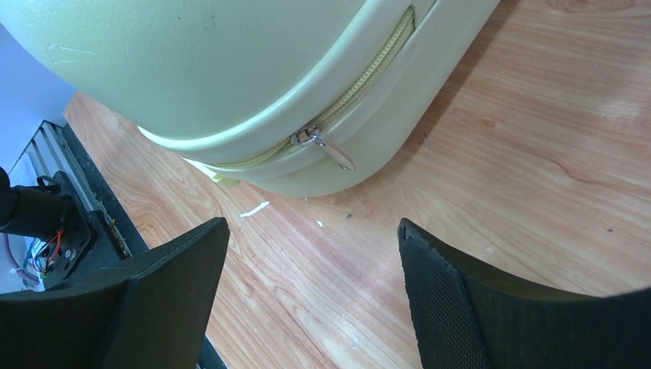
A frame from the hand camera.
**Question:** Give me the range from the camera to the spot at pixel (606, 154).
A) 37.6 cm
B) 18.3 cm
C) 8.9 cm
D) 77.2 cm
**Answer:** B) 18.3 cm

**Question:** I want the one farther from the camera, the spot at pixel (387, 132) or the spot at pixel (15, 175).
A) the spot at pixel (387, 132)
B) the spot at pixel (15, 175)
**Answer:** B) the spot at pixel (15, 175)

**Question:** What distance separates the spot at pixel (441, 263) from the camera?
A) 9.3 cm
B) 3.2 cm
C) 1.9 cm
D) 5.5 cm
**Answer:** A) 9.3 cm

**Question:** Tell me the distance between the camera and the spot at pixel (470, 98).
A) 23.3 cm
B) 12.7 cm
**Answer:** A) 23.3 cm

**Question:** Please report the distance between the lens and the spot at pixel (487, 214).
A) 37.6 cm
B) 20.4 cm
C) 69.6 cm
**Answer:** B) 20.4 cm

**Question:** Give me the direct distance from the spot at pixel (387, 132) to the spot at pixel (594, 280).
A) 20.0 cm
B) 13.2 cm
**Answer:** B) 13.2 cm

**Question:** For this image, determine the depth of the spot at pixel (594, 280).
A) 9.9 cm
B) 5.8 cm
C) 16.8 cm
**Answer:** C) 16.8 cm

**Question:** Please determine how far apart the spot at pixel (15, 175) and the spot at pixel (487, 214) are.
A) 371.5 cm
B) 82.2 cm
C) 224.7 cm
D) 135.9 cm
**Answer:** B) 82.2 cm

